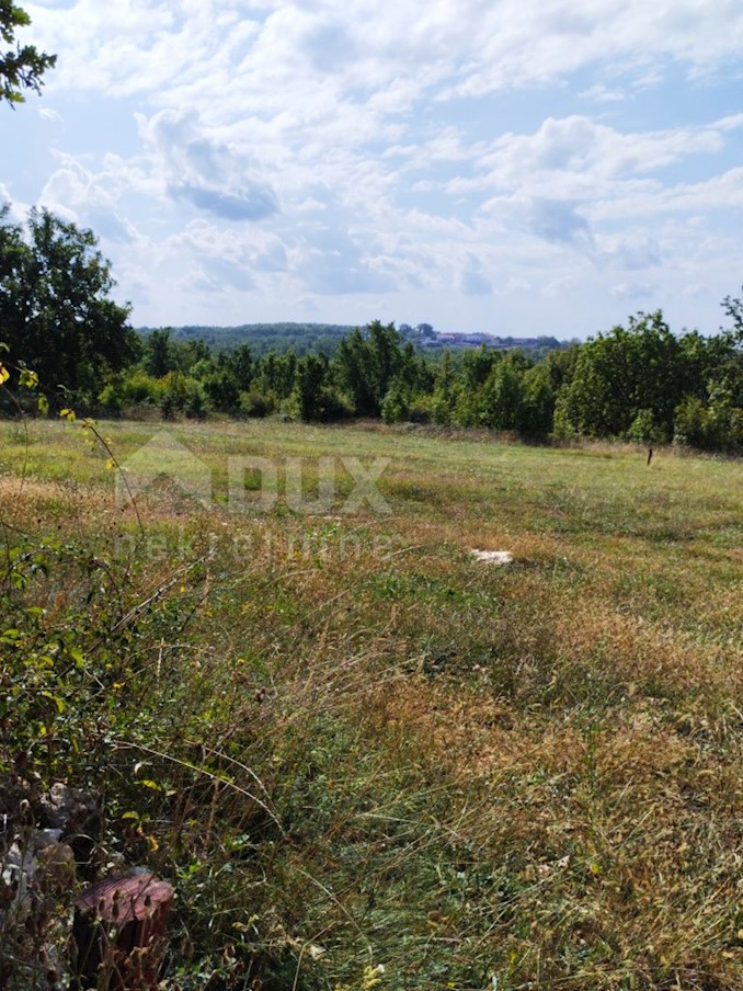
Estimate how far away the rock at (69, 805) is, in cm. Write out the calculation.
Edges: (39, 803), (98, 803)
Actual size ~ 20.4 cm
Apparent size = 98 - 39 = 59 px
Focal length ~ 830 px
Distance from the camera = focal length * actual size / apparent size = 830 * 20.4 / 59 = 287.0 cm
